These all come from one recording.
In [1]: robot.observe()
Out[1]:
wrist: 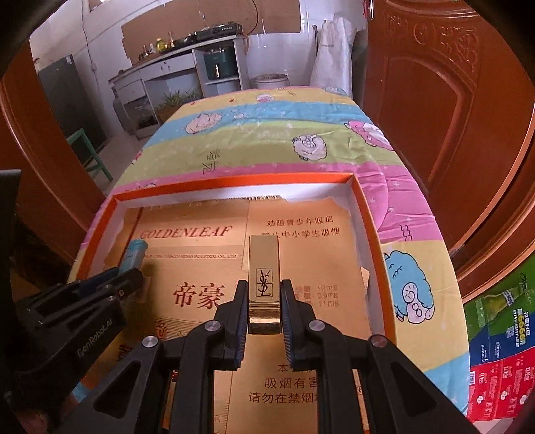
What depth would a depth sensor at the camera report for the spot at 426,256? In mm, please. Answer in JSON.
{"estimate_mm": 163}
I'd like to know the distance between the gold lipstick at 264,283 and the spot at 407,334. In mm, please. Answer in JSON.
{"estimate_mm": 134}
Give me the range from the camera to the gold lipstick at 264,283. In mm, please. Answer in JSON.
{"estimate_mm": 109}
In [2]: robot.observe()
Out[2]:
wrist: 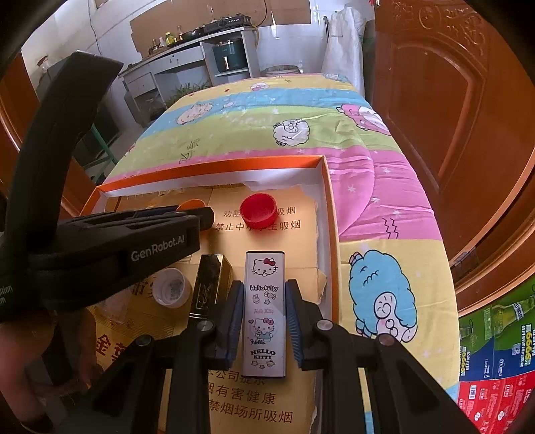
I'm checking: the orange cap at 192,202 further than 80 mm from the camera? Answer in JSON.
{"estimate": true}
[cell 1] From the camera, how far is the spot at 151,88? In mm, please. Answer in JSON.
{"estimate_mm": 1253}
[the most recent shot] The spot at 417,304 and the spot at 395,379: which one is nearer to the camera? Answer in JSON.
{"estimate": "spot at 395,379"}
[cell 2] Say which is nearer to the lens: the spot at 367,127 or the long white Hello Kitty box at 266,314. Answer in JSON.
{"estimate": "long white Hello Kitty box at 266,314"}
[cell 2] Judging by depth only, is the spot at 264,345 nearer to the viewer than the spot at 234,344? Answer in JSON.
{"estimate": false}
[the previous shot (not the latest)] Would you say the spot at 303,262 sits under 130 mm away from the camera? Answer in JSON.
{"estimate": false}
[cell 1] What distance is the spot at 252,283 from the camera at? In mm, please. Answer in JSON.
{"estimate_mm": 110}
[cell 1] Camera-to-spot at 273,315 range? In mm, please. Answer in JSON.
{"estimate_mm": 100}
